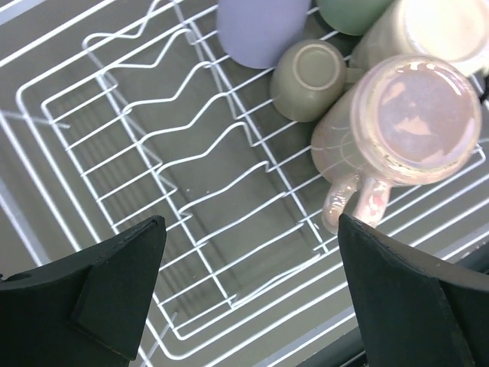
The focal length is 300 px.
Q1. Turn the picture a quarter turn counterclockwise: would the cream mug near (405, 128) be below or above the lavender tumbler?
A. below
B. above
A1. B

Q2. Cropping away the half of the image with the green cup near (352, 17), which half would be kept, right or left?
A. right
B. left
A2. B

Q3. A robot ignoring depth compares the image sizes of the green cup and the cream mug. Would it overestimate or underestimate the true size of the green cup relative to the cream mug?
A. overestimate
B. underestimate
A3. B

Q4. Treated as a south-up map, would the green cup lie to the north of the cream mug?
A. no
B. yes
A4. A

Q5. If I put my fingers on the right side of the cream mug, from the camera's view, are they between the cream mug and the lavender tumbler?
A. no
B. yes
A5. A

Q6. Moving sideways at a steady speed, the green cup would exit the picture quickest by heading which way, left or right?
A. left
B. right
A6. B

